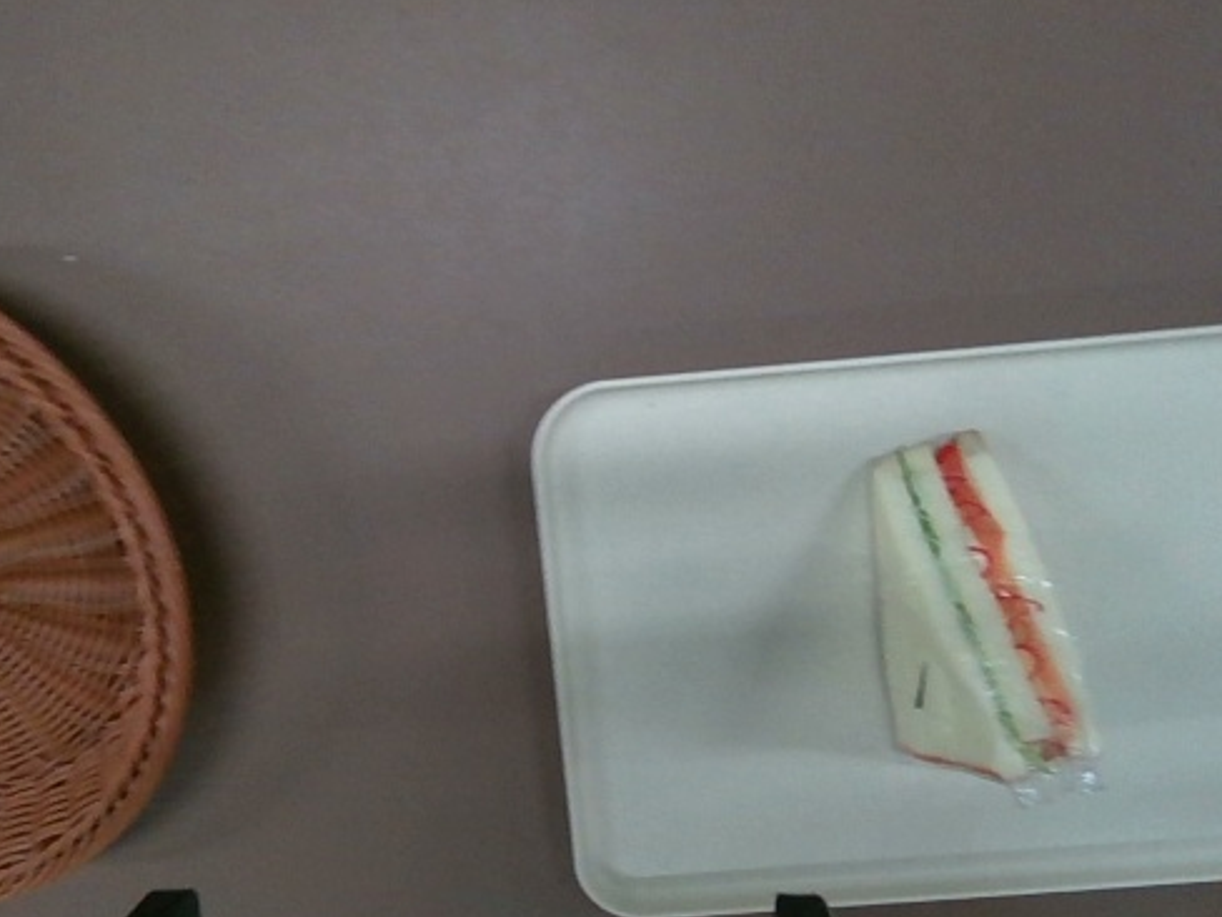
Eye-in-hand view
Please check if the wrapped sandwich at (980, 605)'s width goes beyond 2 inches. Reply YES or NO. YES
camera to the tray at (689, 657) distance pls 17.8 inches from the camera.
